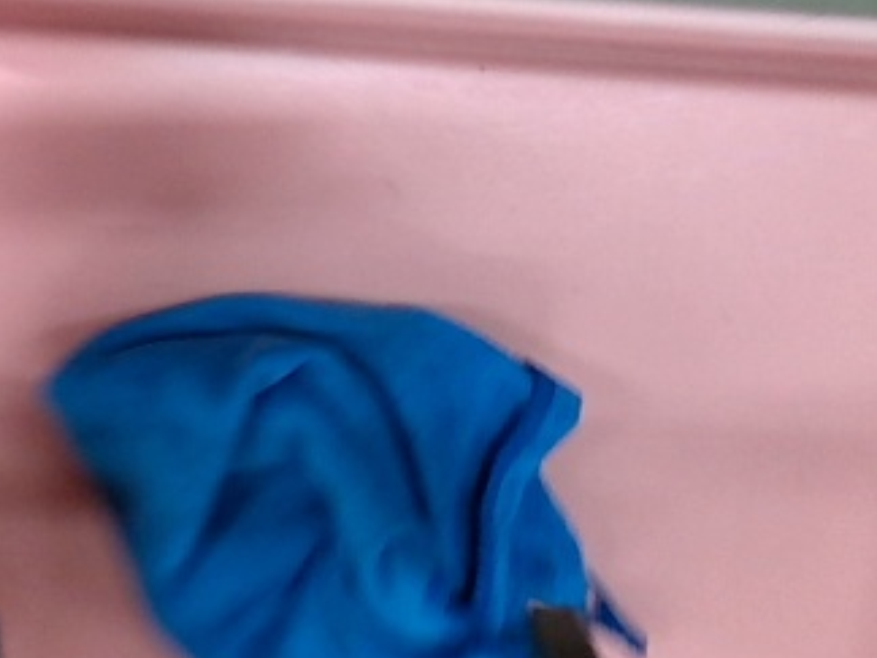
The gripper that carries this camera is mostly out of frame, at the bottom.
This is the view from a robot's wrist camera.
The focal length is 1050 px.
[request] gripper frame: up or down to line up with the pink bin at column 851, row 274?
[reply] To aim directly at the pink bin at column 851, row 274, the end effector must shift, in its own frame, up.
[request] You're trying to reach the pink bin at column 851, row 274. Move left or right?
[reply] The lateral correction needed for the pink bin is to the right.
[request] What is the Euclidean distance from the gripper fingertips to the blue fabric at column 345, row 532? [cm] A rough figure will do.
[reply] The distance separating the blue fabric from the fingertips is 12 cm.
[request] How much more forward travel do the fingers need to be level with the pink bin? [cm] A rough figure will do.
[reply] The axial distance from the jaws to the pink bin is 14 cm.
